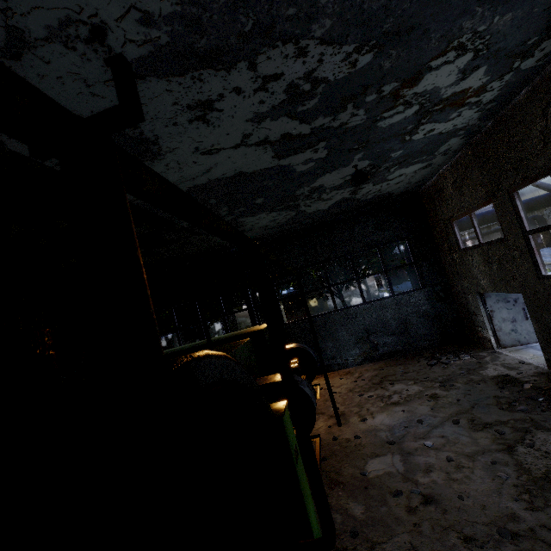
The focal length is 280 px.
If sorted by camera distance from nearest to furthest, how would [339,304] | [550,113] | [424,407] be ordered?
[550,113]
[424,407]
[339,304]

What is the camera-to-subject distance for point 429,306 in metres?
12.2

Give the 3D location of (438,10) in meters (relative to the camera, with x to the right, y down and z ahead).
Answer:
(2.08, -3.37, 3.51)

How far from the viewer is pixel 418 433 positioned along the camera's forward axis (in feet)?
21.3

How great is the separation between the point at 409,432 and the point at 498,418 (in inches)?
76.0

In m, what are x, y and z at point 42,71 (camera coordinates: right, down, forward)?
(-2.47, -2.16, 2.92)

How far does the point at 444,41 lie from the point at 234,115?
3.28 m

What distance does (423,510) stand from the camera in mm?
4484

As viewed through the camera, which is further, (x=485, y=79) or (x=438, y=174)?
(x=438, y=174)

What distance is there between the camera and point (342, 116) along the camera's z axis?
17.1 feet

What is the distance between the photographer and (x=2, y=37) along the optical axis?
2527 mm

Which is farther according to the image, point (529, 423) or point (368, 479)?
point (529, 423)

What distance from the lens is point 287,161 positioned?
6.34 metres

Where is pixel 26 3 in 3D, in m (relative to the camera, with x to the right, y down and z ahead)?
(-2.11, -2.31, 2.34)

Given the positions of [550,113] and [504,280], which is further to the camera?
[504,280]

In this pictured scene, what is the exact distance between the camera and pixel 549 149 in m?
5.88

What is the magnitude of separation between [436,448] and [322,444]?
264 cm

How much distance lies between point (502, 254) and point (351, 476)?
753 cm

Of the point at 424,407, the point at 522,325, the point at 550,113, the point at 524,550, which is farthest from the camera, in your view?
the point at 522,325

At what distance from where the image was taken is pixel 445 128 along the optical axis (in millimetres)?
6914

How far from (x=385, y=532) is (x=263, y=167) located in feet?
23.2

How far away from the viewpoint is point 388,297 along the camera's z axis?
41.1 feet

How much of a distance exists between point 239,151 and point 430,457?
725 cm
